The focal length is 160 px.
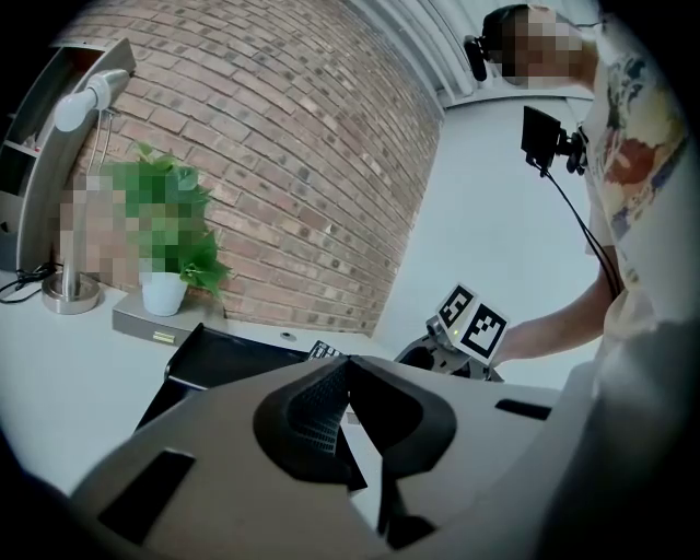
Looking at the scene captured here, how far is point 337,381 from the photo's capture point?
91 mm

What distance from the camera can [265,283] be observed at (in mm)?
497

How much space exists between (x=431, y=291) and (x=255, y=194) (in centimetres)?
86.1

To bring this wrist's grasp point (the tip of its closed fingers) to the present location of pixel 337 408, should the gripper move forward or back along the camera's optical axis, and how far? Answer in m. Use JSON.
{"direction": "back", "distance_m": 0.020}

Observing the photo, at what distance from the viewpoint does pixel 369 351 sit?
2.228 feet

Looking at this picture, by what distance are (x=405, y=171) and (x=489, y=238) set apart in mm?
561

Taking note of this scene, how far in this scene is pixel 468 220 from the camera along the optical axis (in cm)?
74.4

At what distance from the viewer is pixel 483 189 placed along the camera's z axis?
2.314ft

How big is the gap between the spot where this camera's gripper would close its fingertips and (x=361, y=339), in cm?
73.5

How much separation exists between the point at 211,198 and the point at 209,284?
0.27m

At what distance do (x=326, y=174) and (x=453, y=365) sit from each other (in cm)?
62.7

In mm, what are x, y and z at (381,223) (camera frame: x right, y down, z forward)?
(160, -255, 764)

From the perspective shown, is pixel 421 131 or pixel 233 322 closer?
pixel 233 322

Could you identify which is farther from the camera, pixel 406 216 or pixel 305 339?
pixel 406 216

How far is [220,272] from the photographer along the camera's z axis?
294 millimetres

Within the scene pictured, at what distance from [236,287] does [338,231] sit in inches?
15.93

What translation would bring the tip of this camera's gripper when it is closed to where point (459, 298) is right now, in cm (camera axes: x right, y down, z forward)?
(13.8, -2.6, 8.1)

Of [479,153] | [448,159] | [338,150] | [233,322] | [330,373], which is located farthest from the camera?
[448,159]

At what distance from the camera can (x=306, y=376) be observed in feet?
0.26

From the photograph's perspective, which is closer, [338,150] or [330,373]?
[330,373]

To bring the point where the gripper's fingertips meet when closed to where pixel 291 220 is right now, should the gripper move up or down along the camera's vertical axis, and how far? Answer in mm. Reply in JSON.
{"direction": "up", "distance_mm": 235}

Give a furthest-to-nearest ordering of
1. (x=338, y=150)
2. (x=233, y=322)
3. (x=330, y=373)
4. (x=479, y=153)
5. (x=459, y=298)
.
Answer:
(x=479, y=153)
(x=338, y=150)
(x=233, y=322)
(x=459, y=298)
(x=330, y=373)

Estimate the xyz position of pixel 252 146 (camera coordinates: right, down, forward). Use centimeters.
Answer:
(-27.2, -37.3, 35.9)

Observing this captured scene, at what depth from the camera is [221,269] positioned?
0.29 meters

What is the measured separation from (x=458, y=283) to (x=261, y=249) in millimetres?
498

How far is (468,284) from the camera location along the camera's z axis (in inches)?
27.03

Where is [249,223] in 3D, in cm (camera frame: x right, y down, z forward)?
(-28.1, -15.3, 42.5)
